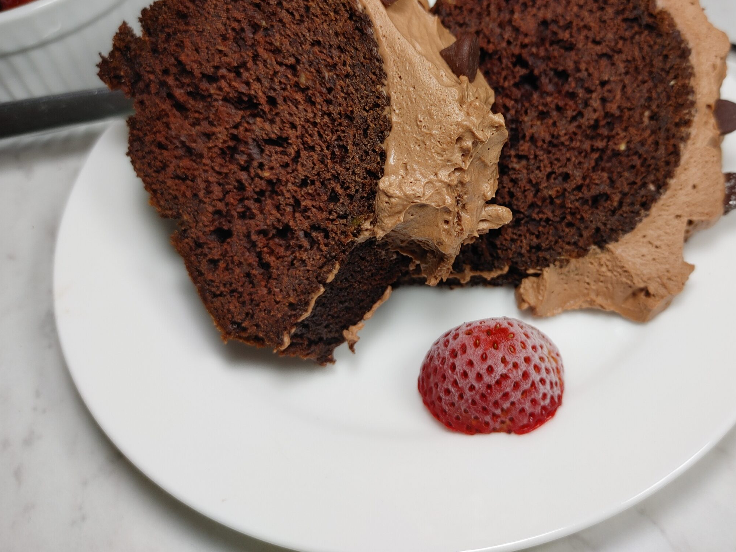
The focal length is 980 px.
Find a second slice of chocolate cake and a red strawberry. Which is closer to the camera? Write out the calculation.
Second slice of chocolate cake: at (591, 127), depth ≈ 24.5 cm
Red strawberry: at (493, 377), depth ≈ 22.2 cm
Comparison: 22.2 < 24.5
Closer to the camera: red strawberry
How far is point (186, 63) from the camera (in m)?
0.234
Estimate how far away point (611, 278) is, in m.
0.248
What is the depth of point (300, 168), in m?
0.229
